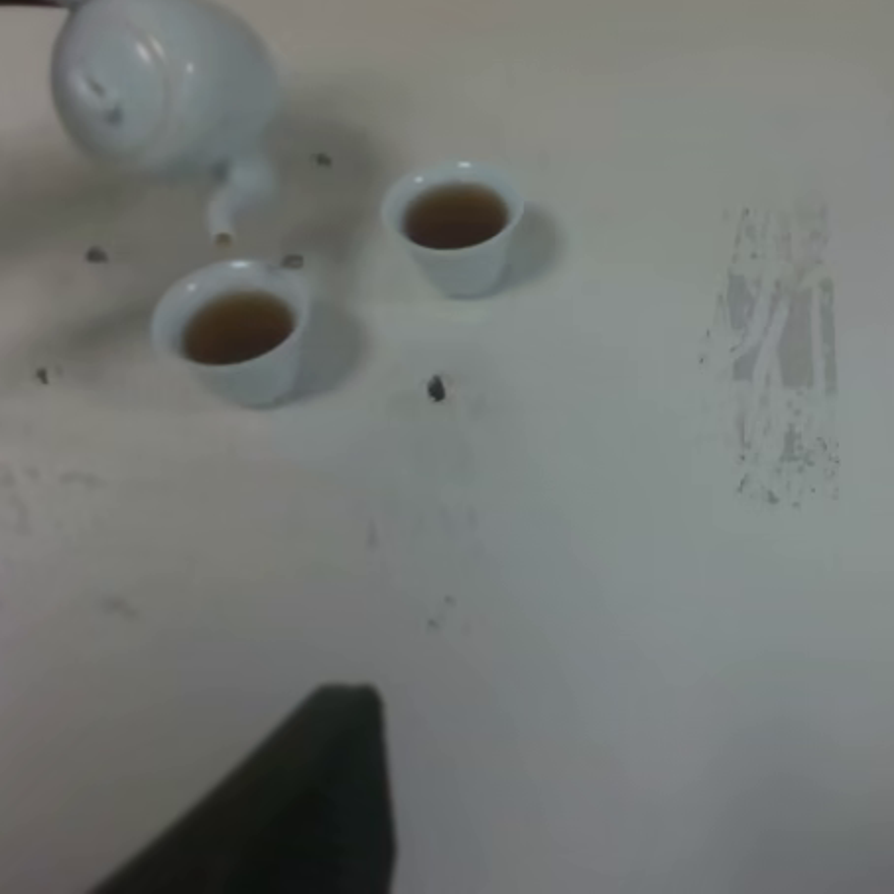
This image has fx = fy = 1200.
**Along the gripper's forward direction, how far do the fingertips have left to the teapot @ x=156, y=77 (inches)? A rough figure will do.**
13 in

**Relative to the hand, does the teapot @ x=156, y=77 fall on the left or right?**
left

